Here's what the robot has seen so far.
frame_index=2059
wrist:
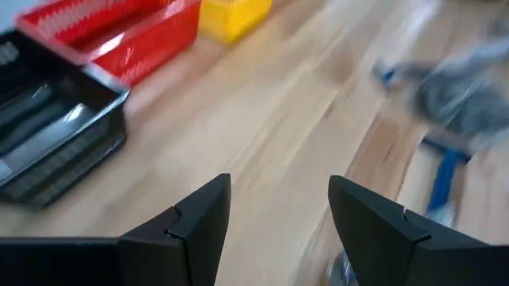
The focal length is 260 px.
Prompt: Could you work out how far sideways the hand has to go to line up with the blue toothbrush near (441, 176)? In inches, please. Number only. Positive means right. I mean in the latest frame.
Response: +5.5

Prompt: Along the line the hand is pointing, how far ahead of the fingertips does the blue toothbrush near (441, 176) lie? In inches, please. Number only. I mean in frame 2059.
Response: 3.6

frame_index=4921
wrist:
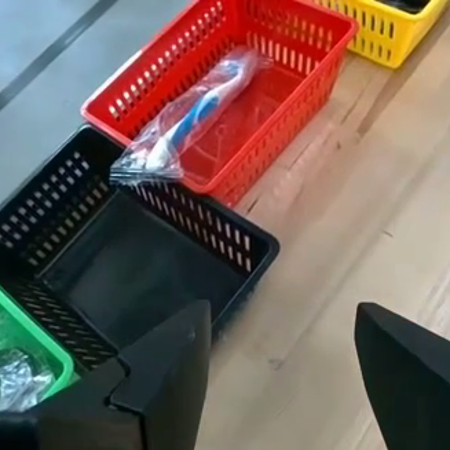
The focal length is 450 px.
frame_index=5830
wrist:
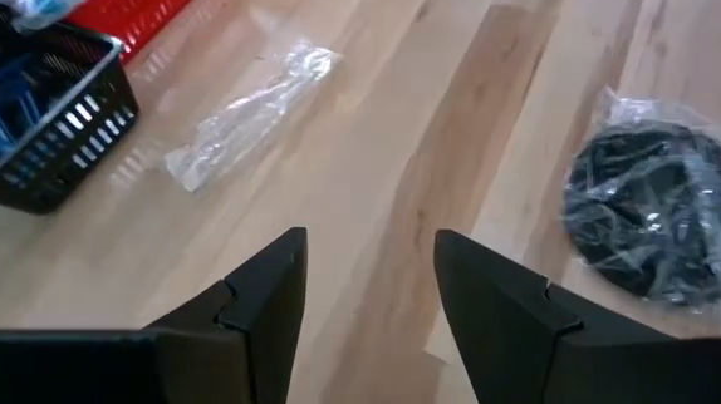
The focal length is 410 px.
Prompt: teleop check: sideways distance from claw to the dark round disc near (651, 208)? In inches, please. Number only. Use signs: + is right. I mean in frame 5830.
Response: +5.0

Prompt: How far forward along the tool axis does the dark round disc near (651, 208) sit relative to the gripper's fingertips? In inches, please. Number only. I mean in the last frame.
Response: 2.5

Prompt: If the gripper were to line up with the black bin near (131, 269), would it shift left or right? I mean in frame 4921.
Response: left

